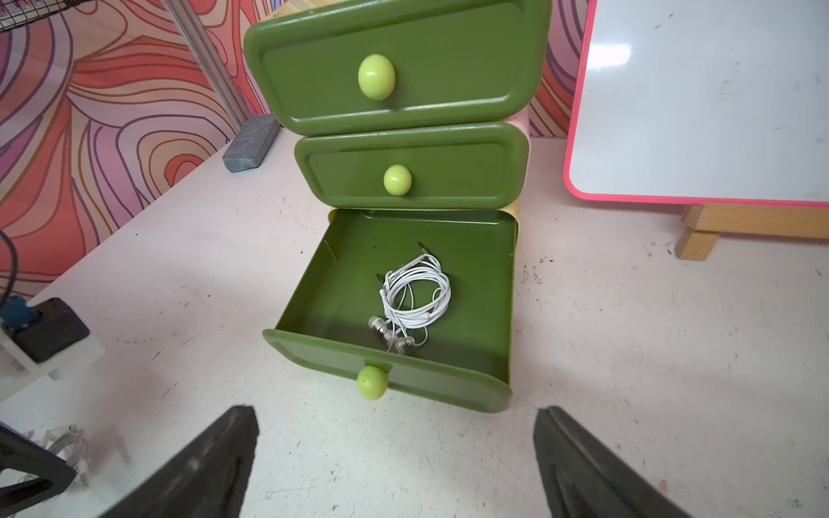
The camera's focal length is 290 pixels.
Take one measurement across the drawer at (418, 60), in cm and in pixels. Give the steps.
Real size ≈ 20.8 cm
Opposite edges: (252, 74), (544, 50)
Apparent size = √((544 − 252)² + (74 − 50)²) = 293 px
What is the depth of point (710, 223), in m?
0.247
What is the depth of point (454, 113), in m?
0.210
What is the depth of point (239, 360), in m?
0.308
